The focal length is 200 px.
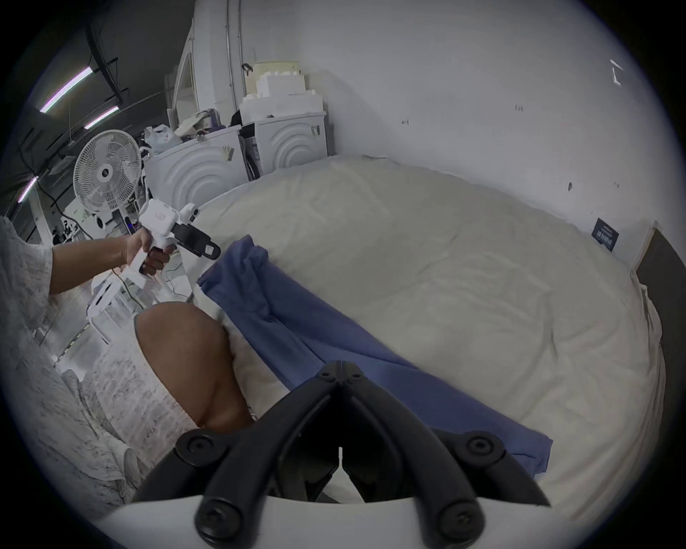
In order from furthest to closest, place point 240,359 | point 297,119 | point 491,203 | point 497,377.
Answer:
point 297,119, point 491,203, point 240,359, point 497,377

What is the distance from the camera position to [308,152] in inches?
48.70

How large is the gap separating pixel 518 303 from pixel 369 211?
430 millimetres

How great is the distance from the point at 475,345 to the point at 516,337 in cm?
8.3

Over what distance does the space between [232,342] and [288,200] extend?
20.21 inches

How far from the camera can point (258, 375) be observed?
0.250 metres

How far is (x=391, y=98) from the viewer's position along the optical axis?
0.894m

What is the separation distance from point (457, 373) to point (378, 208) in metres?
0.467

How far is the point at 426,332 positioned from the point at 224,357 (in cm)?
29.8

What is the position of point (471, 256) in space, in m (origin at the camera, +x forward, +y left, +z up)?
(0.377, -0.273, 0.040)

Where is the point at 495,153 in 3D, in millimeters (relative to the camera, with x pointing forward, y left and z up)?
(700, -758, 602)

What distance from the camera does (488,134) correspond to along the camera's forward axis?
668 millimetres

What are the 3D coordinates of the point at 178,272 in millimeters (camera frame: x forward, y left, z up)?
(1253, 1298, 20)

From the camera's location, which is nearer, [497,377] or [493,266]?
[497,377]

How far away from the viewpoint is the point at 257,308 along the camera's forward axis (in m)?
0.308

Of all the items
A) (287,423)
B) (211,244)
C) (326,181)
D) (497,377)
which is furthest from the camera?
(326,181)

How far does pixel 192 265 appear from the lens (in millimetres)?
497

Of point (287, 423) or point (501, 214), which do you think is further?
point (501, 214)

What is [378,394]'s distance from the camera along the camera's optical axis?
0.232ft

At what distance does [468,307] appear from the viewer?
28.9cm

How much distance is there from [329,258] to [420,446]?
1.236 ft

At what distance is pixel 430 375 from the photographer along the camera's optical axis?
21.1cm
